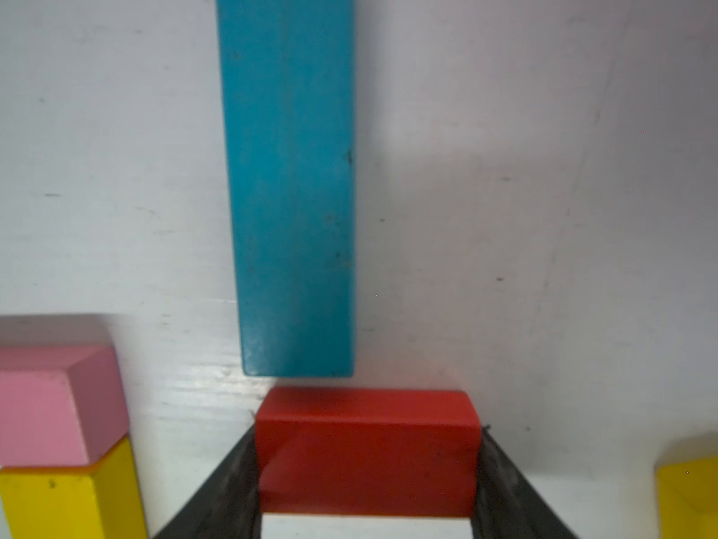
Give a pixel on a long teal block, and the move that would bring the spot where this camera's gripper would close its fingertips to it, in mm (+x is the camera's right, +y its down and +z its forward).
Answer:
[292,186], offset (-15, -68, -28)

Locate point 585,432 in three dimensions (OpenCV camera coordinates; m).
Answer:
(0.070, 0.047, 0.093)

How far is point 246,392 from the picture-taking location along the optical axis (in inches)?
3.69

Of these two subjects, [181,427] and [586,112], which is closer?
[586,112]

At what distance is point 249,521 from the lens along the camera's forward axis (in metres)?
0.080

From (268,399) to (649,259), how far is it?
0.110 metres

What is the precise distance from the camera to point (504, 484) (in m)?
0.070

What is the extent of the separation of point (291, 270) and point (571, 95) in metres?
0.080

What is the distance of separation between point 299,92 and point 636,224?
91 mm

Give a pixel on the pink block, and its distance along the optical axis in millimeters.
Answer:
(11, 406), 80 millimeters

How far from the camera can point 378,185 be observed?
81 mm

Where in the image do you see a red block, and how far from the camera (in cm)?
(367, 447), 7.7 cm

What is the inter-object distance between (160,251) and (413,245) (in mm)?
71

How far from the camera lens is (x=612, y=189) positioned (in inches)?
3.12

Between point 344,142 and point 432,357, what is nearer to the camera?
point 344,142

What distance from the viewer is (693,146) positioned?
7.7cm

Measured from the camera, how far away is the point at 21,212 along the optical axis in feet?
0.272

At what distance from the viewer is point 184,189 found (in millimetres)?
81

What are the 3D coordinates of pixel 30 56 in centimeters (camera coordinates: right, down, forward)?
(-8.3, -5.0, 7.5)
